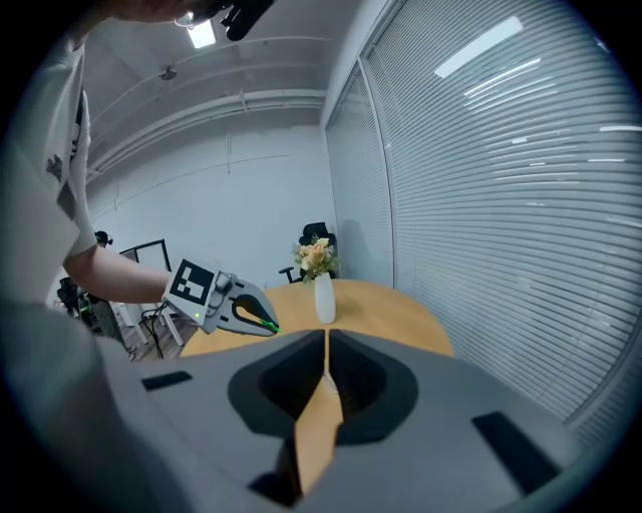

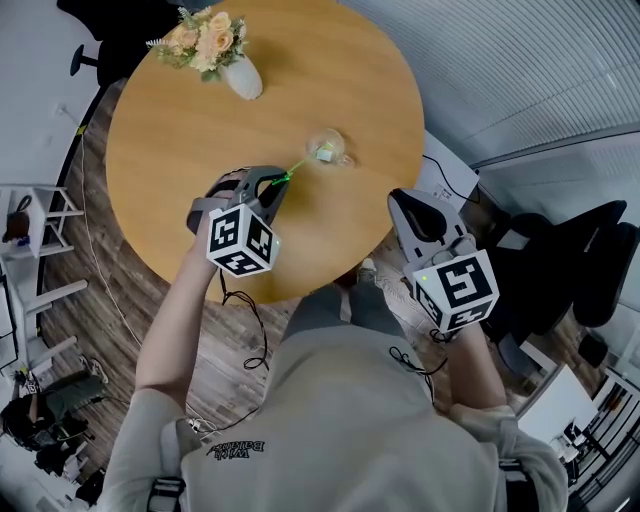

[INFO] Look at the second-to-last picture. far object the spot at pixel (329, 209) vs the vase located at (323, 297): The spot at pixel (329, 209).
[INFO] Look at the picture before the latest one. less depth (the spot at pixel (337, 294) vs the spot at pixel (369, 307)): The spot at pixel (369, 307).
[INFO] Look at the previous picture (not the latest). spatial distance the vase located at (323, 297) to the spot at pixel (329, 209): 71 in.
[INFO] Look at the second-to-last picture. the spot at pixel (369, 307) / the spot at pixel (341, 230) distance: 50 in.
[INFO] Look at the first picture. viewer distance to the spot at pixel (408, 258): 31 in.
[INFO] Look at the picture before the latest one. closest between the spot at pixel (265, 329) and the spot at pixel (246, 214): The spot at pixel (265, 329).
